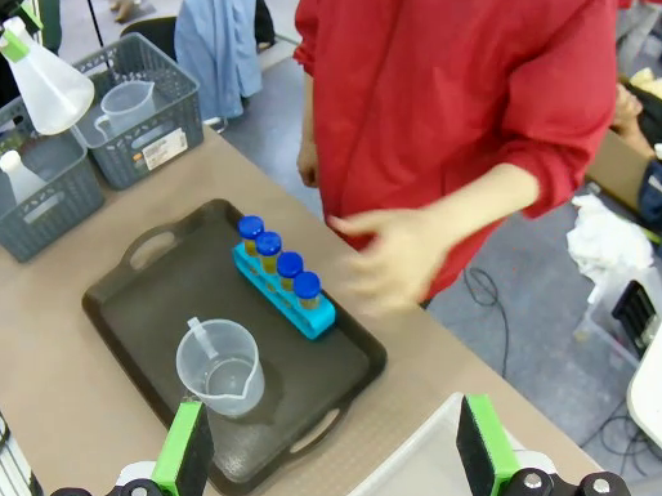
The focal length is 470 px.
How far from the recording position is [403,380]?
0.615 meters

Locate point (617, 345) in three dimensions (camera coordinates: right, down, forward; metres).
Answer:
(1.010, 0.330, 1.407)

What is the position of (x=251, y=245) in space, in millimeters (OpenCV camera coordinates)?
(-108, -4, 633)

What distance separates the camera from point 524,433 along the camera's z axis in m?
0.567

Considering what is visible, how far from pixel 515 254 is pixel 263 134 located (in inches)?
49.68

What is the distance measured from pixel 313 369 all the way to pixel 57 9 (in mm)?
1635

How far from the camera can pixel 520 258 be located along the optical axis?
178.6 cm

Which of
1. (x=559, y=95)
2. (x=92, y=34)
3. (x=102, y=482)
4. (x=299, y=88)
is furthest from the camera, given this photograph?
(x=92, y=34)

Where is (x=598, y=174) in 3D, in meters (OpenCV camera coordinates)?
(1.270, -0.365, 1.964)

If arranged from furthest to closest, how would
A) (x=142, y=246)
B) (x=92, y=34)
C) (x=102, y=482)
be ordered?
(x=92, y=34)
(x=142, y=246)
(x=102, y=482)

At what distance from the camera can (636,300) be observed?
1390mm

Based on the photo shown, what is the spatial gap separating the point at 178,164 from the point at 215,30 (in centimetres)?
113.1

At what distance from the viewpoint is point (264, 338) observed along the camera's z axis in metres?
0.642

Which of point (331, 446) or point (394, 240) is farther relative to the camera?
point (331, 446)

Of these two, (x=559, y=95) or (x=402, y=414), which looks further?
(x=402, y=414)

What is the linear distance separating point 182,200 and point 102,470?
45.9 centimetres

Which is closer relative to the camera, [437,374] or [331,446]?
[331,446]

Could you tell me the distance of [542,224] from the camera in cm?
188.7

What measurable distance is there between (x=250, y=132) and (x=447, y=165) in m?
1.729

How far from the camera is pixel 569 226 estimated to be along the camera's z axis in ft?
6.193

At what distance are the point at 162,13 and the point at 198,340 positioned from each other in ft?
10.002

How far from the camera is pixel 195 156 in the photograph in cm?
83.9

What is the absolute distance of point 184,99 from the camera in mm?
747
